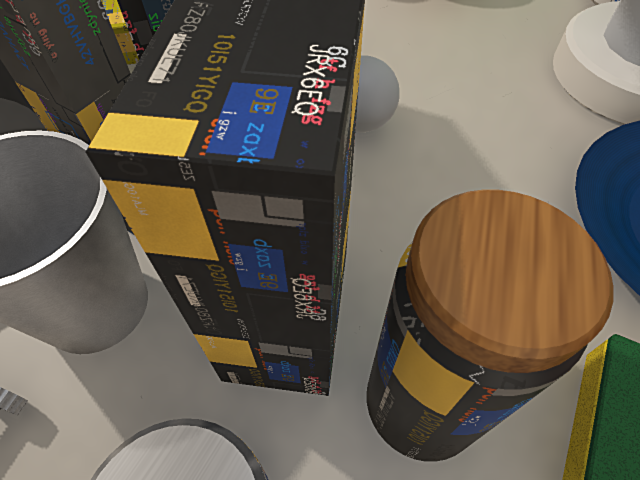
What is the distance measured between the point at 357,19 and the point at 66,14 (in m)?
0.13

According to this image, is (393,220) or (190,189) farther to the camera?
(393,220)

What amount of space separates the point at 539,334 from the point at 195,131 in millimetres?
102

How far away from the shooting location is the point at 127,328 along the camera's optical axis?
27.2 cm

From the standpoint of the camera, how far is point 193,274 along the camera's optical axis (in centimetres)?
15.8

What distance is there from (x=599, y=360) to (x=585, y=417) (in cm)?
3.2

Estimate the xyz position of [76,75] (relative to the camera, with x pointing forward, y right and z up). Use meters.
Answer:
(0.212, -0.112, 0.076)

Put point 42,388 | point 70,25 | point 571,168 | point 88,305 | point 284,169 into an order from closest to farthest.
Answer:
point 284,169 < point 70,25 < point 88,305 < point 42,388 < point 571,168

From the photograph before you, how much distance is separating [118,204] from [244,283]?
0.05 meters

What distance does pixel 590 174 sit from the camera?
32.5cm

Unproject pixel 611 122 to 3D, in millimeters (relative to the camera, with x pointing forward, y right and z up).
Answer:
(380, 240, 97)

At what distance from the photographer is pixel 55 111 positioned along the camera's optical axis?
234 millimetres

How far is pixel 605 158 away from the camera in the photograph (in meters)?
0.34

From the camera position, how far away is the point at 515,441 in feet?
0.80

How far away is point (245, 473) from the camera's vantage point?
0.668 ft

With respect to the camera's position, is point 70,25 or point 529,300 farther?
point 70,25

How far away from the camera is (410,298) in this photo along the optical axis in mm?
139
